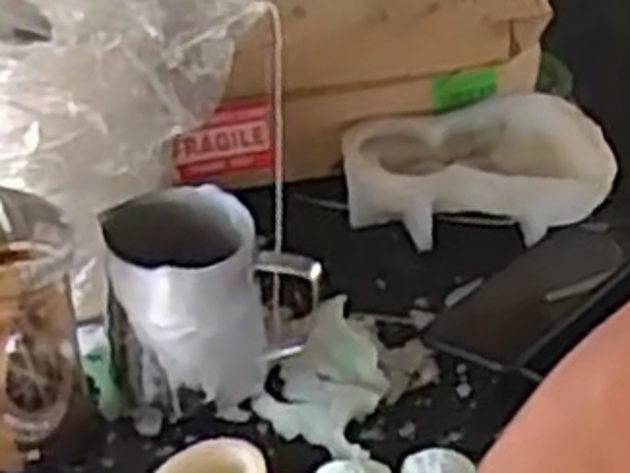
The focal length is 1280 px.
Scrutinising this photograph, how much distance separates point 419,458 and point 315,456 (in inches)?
2.62

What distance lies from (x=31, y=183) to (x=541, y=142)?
1.192 ft

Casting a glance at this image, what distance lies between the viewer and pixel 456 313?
793mm

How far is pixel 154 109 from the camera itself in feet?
2.378

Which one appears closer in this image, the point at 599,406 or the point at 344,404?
the point at 599,406

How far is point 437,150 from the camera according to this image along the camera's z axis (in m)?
0.896

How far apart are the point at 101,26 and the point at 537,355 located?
1.030ft

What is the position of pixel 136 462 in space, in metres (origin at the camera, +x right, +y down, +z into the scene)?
(-0.094, 0.121, 0.713)

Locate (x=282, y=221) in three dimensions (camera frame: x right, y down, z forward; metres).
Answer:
(-0.021, -0.010, 0.870)

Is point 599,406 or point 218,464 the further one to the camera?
point 218,464

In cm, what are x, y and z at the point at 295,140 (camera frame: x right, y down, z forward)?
(-1.3, -6.6, 89.0)

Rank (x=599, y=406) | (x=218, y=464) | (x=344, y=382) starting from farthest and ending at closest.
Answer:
1. (x=344, y=382)
2. (x=218, y=464)
3. (x=599, y=406)

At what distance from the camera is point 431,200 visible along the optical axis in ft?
2.785

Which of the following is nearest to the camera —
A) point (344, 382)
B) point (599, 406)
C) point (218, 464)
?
point (599, 406)

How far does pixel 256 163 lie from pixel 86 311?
0.541 feet

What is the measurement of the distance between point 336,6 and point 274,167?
13.9cm

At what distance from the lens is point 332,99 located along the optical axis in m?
0.884

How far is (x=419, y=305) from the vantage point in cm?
81.1

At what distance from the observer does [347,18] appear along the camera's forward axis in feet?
2.620

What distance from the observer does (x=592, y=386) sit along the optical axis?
1.336 ft

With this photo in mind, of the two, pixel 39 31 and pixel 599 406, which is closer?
pixel 599 406

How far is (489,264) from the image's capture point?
2.947 ft
